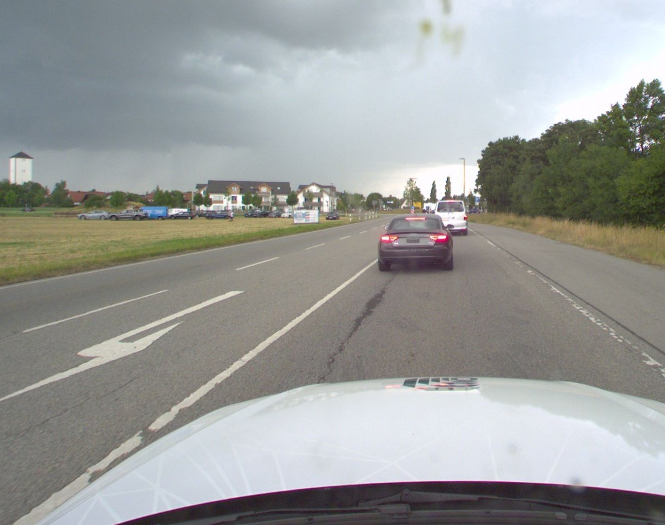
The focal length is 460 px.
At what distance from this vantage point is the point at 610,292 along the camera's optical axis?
7.32m

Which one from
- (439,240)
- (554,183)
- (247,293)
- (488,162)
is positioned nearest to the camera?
(247,293)

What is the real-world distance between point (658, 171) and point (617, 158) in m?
4.85

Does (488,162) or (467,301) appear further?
(488,162)

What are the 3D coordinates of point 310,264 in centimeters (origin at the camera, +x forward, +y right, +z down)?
(1343, -51, 3)

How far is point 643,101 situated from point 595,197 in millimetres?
16073

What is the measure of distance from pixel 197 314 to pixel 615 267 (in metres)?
9.79

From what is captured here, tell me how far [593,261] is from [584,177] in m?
21.9

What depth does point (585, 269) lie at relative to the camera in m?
10.3

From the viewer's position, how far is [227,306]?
26.4 ft

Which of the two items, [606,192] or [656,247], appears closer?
[656,247]

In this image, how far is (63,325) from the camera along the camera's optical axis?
7.45 metres

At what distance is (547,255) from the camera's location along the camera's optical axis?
13.5 meters

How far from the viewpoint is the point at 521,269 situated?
10420 mm

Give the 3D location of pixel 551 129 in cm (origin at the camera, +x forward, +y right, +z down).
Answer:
(5308, 2822, -1677)

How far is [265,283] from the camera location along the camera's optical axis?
33.9ft

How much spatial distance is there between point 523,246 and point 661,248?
5.52 meters

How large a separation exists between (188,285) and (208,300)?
2.14m

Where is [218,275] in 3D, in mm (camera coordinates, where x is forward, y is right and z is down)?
(12125, -2605, 243)

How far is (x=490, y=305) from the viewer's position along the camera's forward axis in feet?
22.3

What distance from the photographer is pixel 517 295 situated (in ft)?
24.2

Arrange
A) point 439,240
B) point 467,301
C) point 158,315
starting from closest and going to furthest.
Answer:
point 467,301 < point 158,315 < point 439,240

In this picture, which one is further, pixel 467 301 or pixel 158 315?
pixel 158 315
